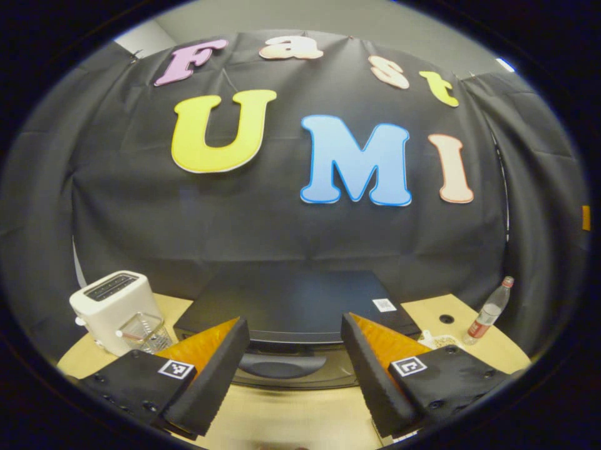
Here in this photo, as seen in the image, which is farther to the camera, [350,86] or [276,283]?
[350,86]

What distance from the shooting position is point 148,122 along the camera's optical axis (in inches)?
18.09

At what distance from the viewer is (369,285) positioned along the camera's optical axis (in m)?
0.361

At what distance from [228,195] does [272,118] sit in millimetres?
298

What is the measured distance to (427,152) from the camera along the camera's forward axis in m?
0.571

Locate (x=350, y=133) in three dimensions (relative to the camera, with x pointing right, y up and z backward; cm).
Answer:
(15.7, 32.3, -54.8)

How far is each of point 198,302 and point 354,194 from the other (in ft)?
1.631

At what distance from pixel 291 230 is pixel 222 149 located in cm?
33.9

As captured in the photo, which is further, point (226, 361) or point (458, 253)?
point (458, 253)

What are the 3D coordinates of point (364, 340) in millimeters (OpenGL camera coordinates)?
(39, -77, -96)

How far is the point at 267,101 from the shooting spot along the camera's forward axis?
0.513 metres

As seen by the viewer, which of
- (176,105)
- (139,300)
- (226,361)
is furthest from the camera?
(176,105)

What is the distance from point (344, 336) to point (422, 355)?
7.5cm

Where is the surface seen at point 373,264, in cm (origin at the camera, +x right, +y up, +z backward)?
(22.9, -13.9, -58.5)

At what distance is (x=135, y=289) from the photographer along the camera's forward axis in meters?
0.314

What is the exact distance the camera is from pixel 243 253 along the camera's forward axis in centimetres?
54.6

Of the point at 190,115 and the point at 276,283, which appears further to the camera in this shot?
the point at 190,115

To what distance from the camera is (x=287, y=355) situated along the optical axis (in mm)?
192

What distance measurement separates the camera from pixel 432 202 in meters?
0.578

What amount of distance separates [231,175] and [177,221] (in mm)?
224

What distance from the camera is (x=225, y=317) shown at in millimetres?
238

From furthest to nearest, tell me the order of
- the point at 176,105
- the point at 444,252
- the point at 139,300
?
the point at 444,252 > the point at 176,105 > the point at 139,300

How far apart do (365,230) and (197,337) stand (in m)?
0.544
